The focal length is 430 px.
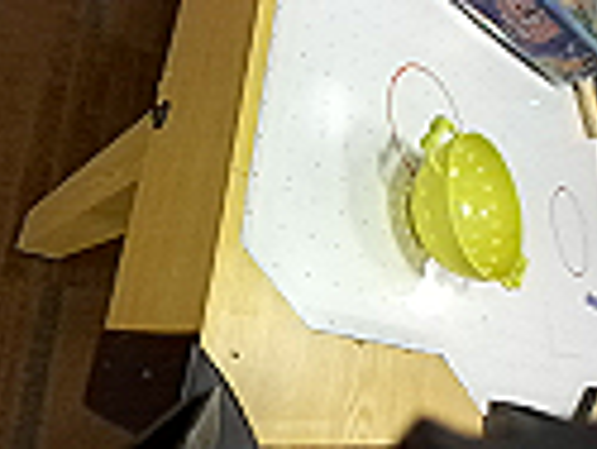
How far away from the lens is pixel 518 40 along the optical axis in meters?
0.57

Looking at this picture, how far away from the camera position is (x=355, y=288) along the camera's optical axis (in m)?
0.31

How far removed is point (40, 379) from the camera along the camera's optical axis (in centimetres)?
82.1

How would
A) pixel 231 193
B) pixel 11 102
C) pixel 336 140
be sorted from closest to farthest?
pixel 231 193
pixel 336 140
pixel 11 102

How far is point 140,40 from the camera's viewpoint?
109.2cm

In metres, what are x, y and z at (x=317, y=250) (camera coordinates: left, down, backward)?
(-0.012, 0.018, -0.293)

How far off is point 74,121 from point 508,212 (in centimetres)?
91.1

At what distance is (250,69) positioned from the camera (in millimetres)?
254

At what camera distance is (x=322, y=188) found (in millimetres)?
306

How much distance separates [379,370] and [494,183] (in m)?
0.20

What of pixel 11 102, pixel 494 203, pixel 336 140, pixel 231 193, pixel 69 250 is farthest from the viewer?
pixel 11 102

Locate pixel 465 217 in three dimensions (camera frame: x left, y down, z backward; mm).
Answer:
(-151, -6, -399)

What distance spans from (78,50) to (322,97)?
2.946 ft

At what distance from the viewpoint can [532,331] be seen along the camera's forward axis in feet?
1.60

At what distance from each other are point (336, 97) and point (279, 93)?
5.8 cm

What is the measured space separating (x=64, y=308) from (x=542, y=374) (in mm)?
841

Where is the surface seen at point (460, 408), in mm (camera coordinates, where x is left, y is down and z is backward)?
(-124, 142, -338)

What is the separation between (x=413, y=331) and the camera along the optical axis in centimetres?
34.5

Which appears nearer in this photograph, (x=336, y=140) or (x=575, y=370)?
(x=336, y=140)

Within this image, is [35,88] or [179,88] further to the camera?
[35,88]

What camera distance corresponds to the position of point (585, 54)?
610mm

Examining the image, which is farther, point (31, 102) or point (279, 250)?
point (31, 102)

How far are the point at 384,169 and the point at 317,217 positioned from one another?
0.303ft
